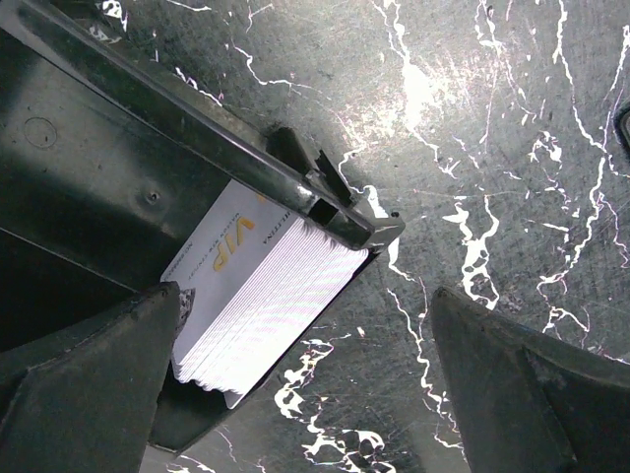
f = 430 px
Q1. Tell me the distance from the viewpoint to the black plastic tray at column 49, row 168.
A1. approximately 0.18 m

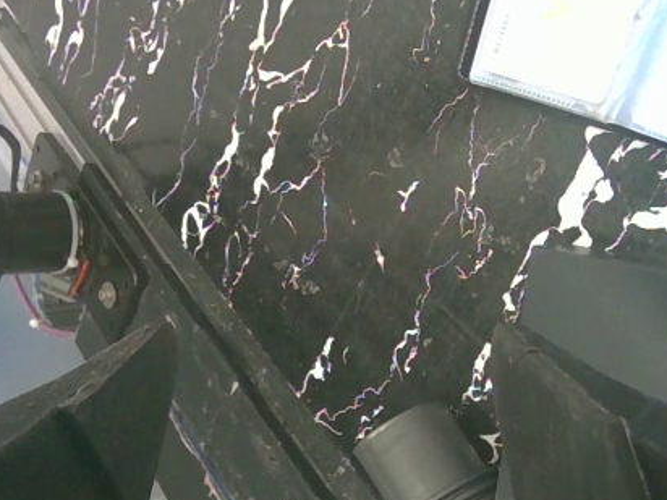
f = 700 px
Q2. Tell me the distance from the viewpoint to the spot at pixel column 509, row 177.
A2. approximately 0.28 m

